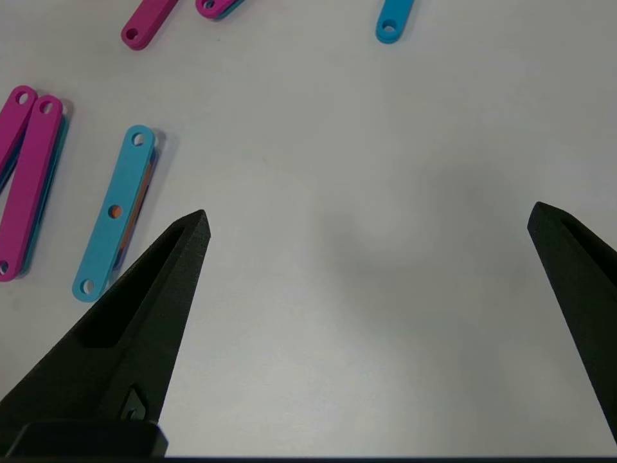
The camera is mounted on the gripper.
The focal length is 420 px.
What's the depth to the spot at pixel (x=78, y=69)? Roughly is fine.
32 cm.
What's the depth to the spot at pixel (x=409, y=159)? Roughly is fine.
27 cm.
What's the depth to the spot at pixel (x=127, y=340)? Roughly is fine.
8 cm.
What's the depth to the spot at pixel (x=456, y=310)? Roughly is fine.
24 cm.
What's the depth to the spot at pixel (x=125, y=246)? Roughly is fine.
28 cm.
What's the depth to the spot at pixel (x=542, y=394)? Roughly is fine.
23 cm.
